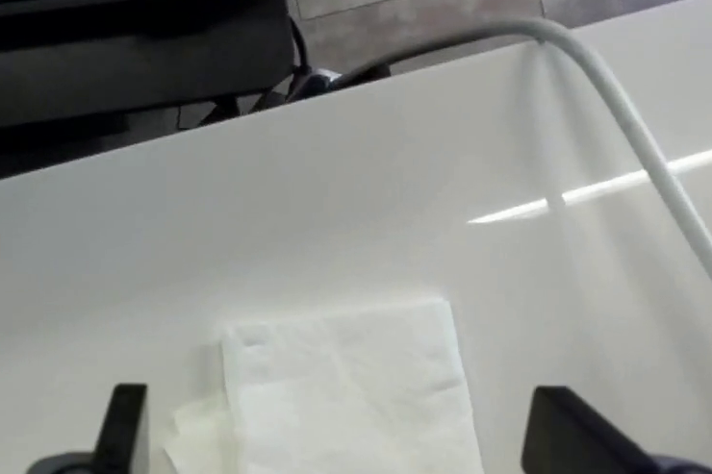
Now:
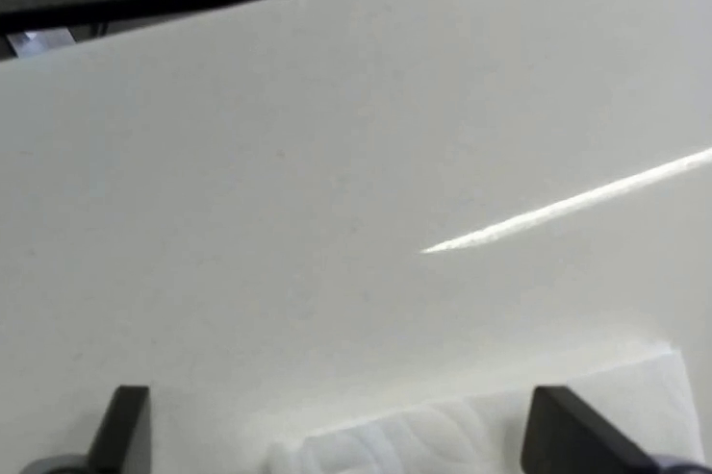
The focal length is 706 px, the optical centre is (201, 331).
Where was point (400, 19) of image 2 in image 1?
[307, 120]
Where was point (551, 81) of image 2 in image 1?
[392, 149]
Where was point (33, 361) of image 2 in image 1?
[120, 282]
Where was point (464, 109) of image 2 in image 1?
[340, 165]
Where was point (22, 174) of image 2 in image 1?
[118, 198]
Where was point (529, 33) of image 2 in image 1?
[380, 124]
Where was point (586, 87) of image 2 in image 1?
[413, 152]
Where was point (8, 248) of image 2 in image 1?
[111, 232]
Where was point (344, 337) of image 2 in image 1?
[269, 279]
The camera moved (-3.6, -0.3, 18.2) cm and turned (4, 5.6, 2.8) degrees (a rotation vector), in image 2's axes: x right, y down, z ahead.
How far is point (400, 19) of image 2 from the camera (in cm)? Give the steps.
Same point in image 1: (307, 120)
Lens distortion: small
Corrected for the turn = (307, 120) rotated by (-4, -5.6, -2.8) degrees = (227, 171)
Disparity in x = 227 − 400 = -173 px
Pixels from centre = 227 − 201 = 26 px
Depth = (focal length × move right − pixels from centre × move ahead) / disparity = (706 × (-3.6) − 26 × 18.2) / (-173) = (-2541.6 − 473.2) / (-173) = -3014.8 / (-173) = 17.4 cm
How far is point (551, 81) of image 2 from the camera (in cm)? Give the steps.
Same point in image 1: (392, 149)
Lens distortion: small
Corrected for the turn = (392, 149) rotated by (-4, -5.6, -2.8) degrees = (310, 197)
Disparity in x = 310 − 551 = -241 px
Pixels from centre = 310 − 201 = 109 px
Depth = (focal length × move right − pixels from centre × move ahead) / disparity = (706 × (-3.6) − 109 × 18.2) / (-241) = (-2541.6 − 1983.8) / (-241) = -4525.4 / (-241) = 18.8 cm
